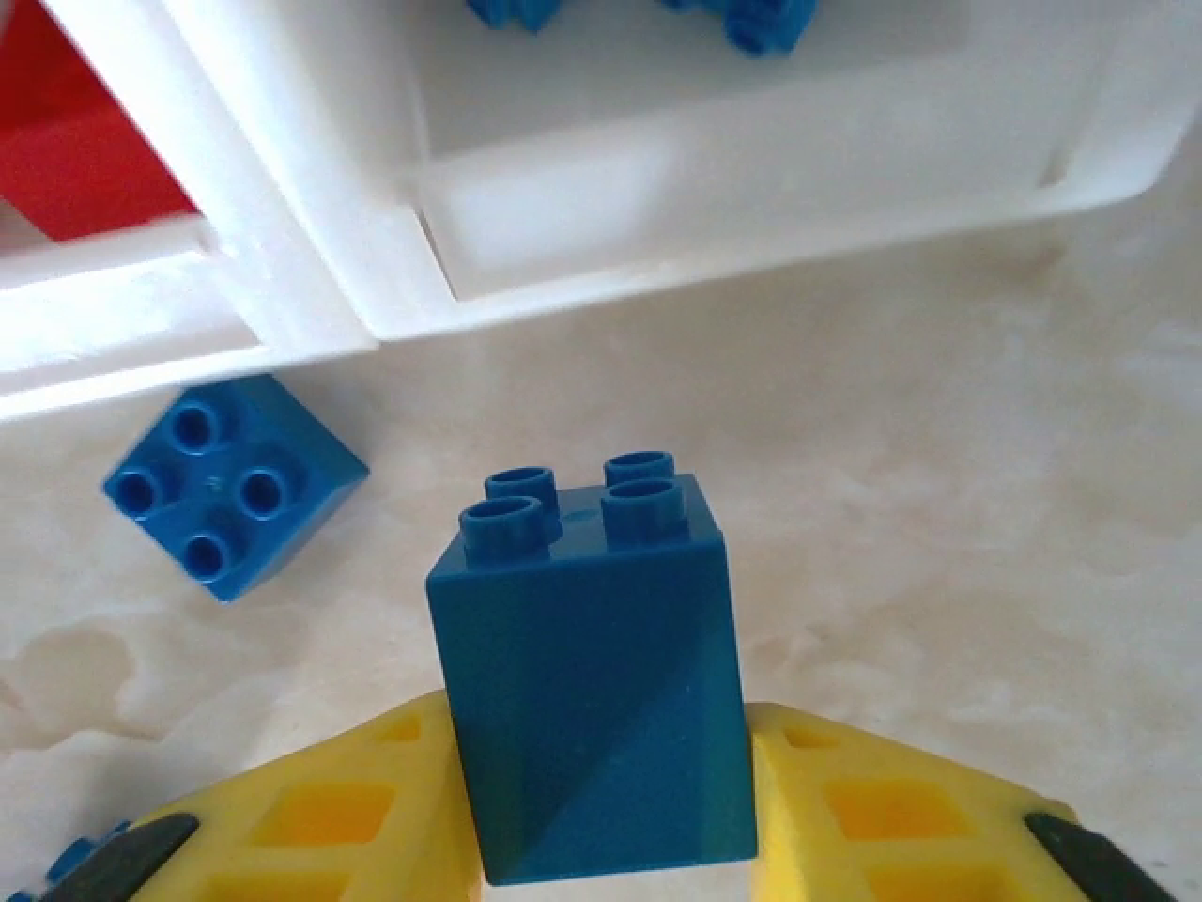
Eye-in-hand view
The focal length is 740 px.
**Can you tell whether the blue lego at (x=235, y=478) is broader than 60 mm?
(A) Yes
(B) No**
(B)

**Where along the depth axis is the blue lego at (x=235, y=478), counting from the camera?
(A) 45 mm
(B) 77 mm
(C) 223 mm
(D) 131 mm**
(D)

